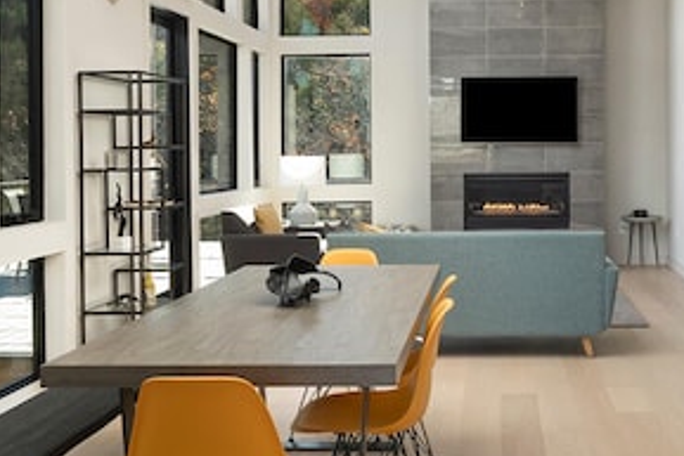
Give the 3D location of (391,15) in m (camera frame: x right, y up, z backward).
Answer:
(0.52, 2.22, -9.53)

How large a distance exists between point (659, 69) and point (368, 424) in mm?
7265

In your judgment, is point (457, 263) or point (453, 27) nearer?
point (457, 263)

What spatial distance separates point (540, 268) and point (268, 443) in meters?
3.38

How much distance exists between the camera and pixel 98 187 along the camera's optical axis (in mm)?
5685

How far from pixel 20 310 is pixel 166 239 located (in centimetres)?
209

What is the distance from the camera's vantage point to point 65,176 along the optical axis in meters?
5.27

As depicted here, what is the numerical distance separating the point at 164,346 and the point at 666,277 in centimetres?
681

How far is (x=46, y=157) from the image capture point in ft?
17.2

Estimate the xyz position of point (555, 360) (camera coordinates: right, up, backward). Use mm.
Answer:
(1252, -777, -5356)

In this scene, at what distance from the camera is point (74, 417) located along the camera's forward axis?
305 centimetres

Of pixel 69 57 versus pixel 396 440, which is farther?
pixel 69 57

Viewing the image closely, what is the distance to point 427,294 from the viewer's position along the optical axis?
330 cm

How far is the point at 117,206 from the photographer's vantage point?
18.6 ft

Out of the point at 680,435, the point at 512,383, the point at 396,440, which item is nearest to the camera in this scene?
the point at 396,440

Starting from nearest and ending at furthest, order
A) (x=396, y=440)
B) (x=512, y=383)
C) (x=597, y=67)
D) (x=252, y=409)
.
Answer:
1. (x=252, y=409)
2. (x=396, y=440)
3. (x=512, y=383)
4. (x=597, y=67)

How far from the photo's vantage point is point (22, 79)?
510 centimetres

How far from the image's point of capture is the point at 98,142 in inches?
225

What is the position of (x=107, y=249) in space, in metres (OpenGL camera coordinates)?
(-1.37, -0.11, -5.83)

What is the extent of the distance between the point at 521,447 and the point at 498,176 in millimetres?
5384

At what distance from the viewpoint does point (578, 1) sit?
8.78m

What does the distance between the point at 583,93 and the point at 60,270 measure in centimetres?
543

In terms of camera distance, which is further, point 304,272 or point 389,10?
point 389,10
